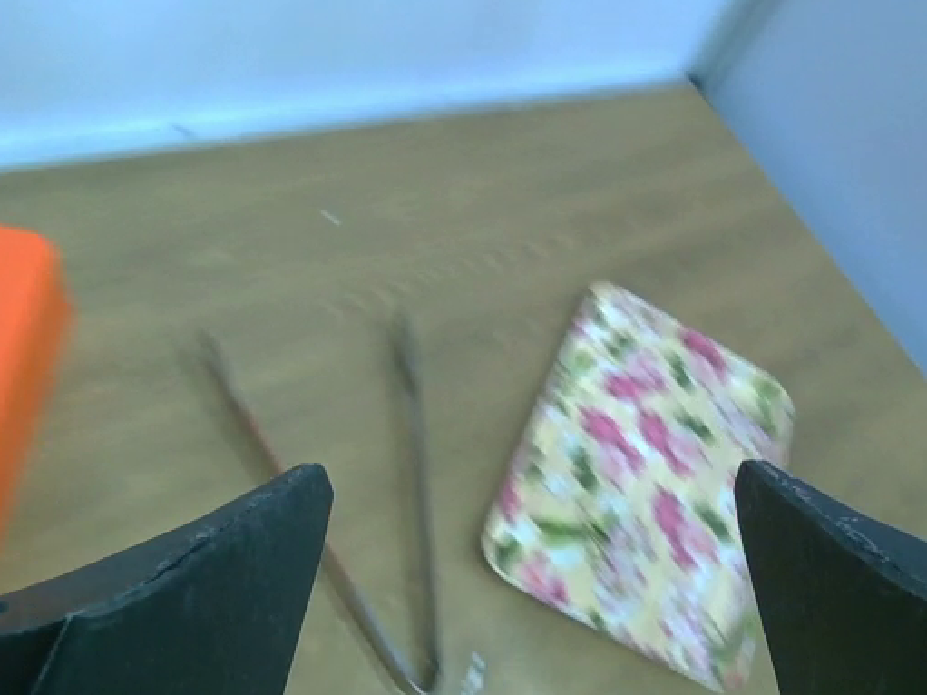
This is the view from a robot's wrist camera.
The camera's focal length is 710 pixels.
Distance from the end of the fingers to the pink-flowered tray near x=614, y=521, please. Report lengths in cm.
That's about 41.0 centimetres.
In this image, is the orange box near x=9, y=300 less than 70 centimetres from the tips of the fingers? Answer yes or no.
Yes.
